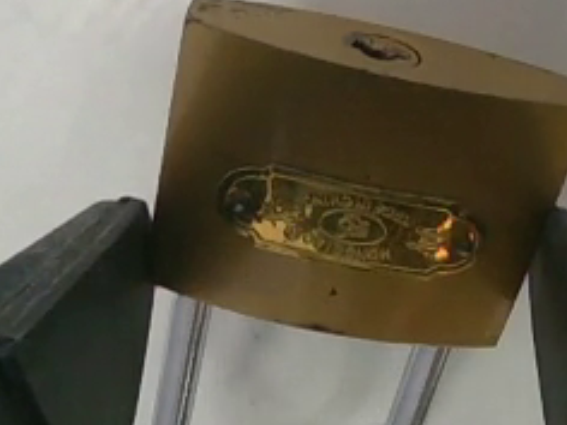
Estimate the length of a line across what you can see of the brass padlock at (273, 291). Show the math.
Physical span ≈ 5.3 cm
Endpoints: (153, 266), (497, 338)
Span in the image = sqrt((497 - 153)^2 + (338 - 266)^2) = 351 px
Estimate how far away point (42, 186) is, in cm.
19.2
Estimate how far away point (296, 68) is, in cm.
12.3
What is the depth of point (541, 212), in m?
0.135
